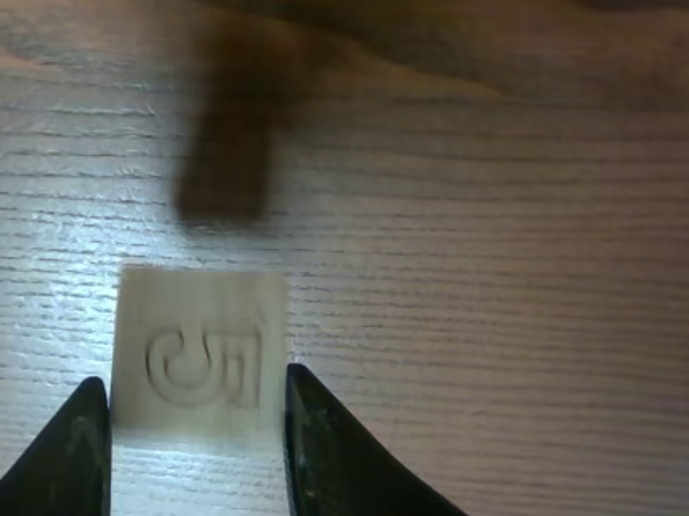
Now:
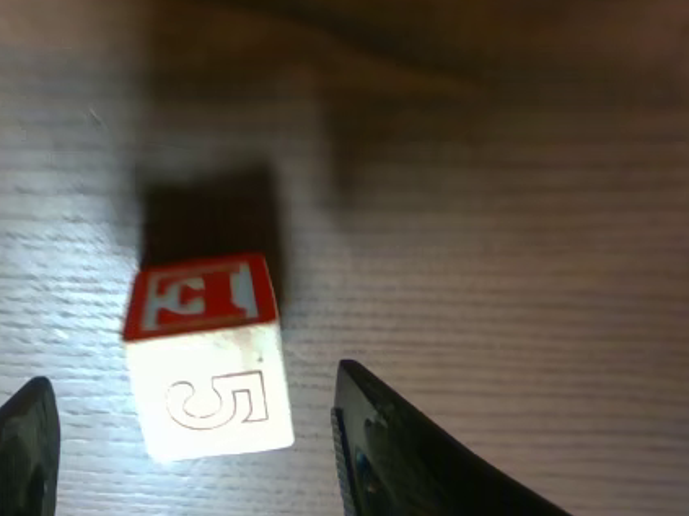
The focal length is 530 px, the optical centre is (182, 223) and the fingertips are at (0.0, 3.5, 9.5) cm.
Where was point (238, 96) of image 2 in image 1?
[274, 94]
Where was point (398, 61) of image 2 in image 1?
[418, 65]
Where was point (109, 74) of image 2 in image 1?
[164, 74]
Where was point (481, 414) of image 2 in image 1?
[487, 386]
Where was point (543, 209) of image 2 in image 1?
[547, 199]
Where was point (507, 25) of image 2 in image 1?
[518, 36]
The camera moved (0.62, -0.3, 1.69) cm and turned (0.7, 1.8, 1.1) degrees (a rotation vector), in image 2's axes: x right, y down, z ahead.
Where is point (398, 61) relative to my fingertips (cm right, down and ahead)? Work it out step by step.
Match in image 1: (418, 65)
Lens distortion: small, but the shift is too small to rely on once the turn is undone
Estimated depth ≈ 10.7 cm
Right of the camera = (x - centre x) · depth / focal length = (398 - 182) · 10.7 / 530 = 4.4 cm
Down from the camera = (y - centre y) · depth / focal length = (61 - 223) · 10.7 / 530 = -3.3 cm
From the fingertips = (right, down, depth) - fingertips = (4.4, -3.3, 10.7) - (0.0, 3.5, 9.5) = (4.4, -6.8, 1.2) cm
If I closed now, would that point be between the fingertips? no
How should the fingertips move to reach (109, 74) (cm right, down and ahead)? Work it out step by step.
Match in image 1: (164, 74)
Lens distortion: small
Corrected for the turn = (164, 74) rotated by (-0.7, -1.8, -1.1) degrees = (145, 81)
Shift in x = 145 - 109 = 36 px
Pixels from centre = 145 - 182 = -37 px
Depth = (focal length · move right - pixels from centre · move ahead) / shift = (530 · 0.62 - (-37) · 1.69) / 36 = (328.6 - (-62.53)) / 36 = 391.13 / 36 = 10.9 cm
Right of the camera = (x - centre x) · depth / focal length = (109 - 182) · 10.9 / 530 = -1.5 cm
Down from the camera = (y - centre y) · depth / focal length = (74 - 223) · 10.9 / 530 = -3.1 cm
From the fingertips = (right, down, depth) - fingertips = (-1.5, -3.1, 10.9) - (0.0, 3.5, 9.5) = (-1.5, -6.6, 1.4) cm
If I closed now, would that point be between the fingertips? no
